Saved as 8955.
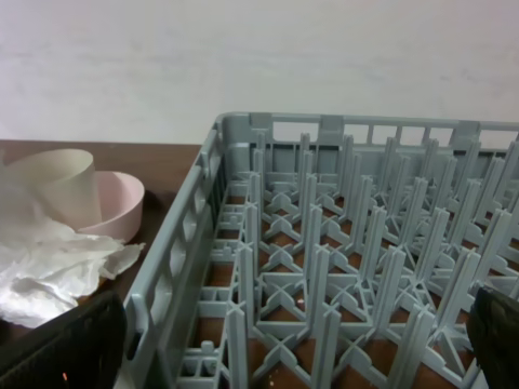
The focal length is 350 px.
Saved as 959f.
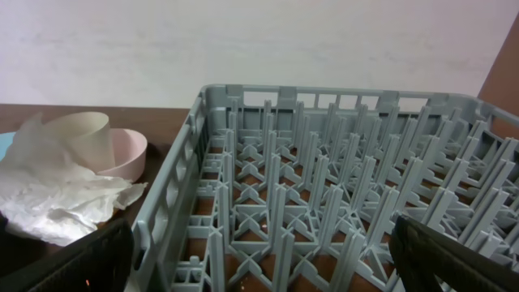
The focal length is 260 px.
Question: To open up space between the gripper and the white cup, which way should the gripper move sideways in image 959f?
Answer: Right.

